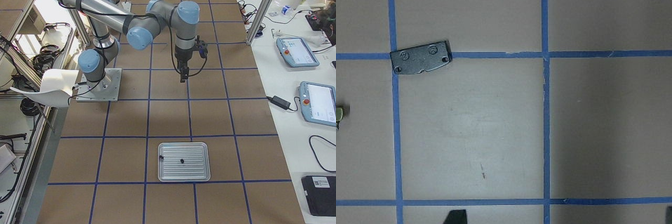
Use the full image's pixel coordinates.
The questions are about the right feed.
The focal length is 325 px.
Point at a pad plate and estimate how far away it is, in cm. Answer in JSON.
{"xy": [422, 60], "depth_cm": 50.6}
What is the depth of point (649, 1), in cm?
50.9
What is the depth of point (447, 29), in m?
0.511
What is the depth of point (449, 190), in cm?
53.2
